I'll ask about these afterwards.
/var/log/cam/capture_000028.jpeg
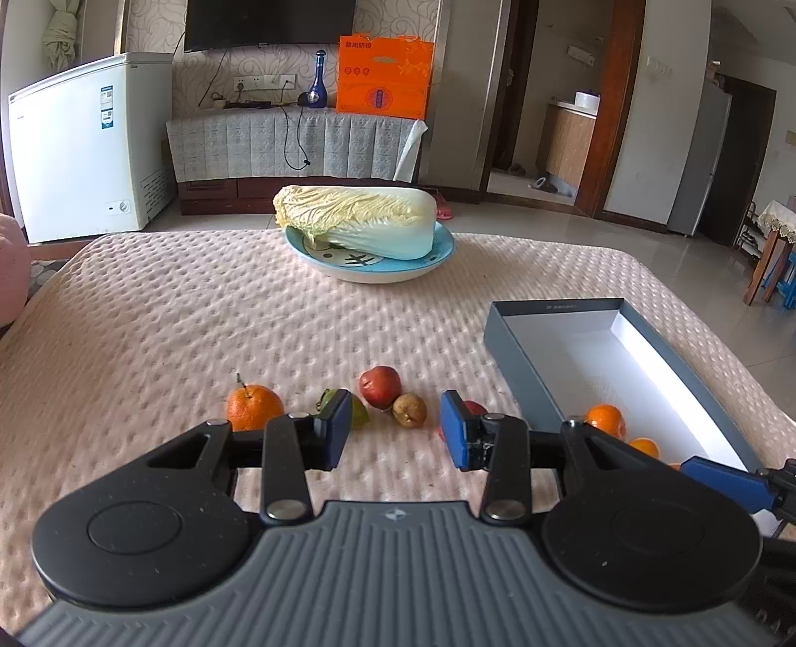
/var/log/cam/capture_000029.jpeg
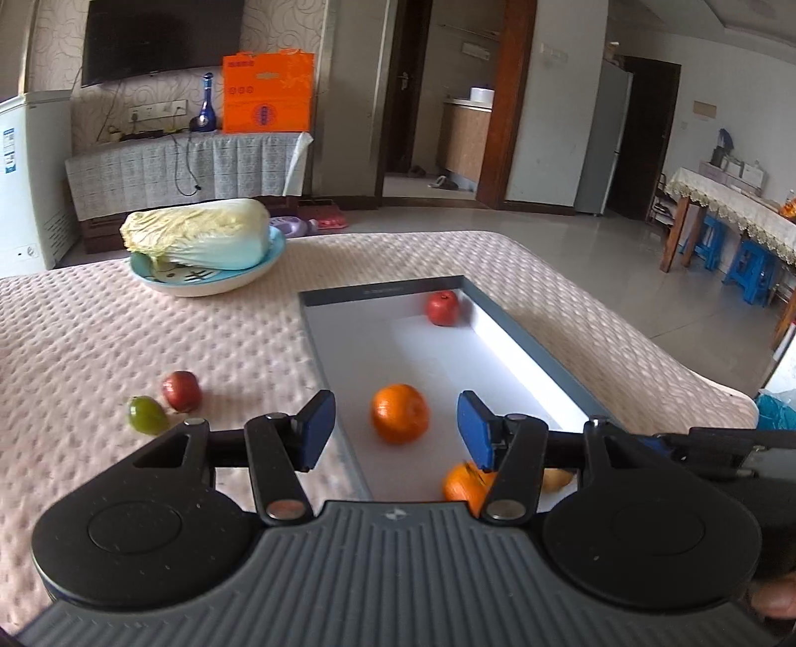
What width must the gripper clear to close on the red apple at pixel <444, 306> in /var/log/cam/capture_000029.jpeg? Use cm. 3.4 centimeters
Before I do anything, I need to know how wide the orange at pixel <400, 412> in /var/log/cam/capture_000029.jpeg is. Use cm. 3.8 centimeters
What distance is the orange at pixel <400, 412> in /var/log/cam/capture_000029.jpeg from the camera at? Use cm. 22.5 centimeters
